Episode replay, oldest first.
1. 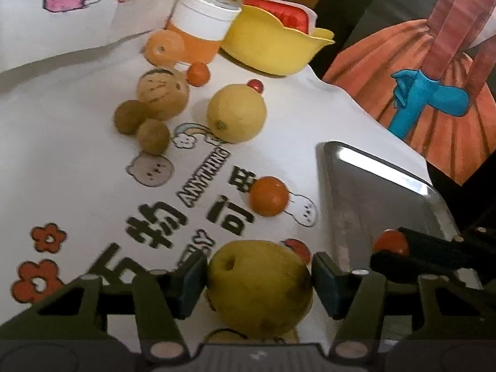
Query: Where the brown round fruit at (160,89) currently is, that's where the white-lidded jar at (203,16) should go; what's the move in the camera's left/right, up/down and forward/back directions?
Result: left 2 centimetres, down 12 centimetres, back 9 centimetres
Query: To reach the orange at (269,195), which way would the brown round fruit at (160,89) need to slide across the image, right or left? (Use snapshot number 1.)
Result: right
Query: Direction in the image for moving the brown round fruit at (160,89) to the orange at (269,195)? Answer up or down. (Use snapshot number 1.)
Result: down
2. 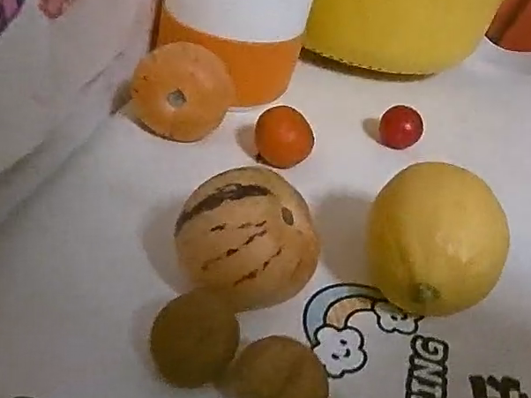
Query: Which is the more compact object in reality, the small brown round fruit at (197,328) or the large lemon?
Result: the small brown round fruit
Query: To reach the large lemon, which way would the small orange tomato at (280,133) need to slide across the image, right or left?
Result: right
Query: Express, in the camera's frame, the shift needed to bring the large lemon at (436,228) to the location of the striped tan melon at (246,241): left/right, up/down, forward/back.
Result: left 7 centimetres, down 0 centimetres, back 1 centimetre
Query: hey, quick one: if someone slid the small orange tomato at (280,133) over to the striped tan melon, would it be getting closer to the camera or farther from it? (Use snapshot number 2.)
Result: closer
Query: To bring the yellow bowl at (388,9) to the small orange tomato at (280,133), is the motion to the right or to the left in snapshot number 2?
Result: left
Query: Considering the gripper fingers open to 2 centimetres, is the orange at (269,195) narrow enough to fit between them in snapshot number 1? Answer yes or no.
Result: no
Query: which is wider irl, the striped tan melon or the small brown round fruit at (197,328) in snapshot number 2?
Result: the striped tan melon
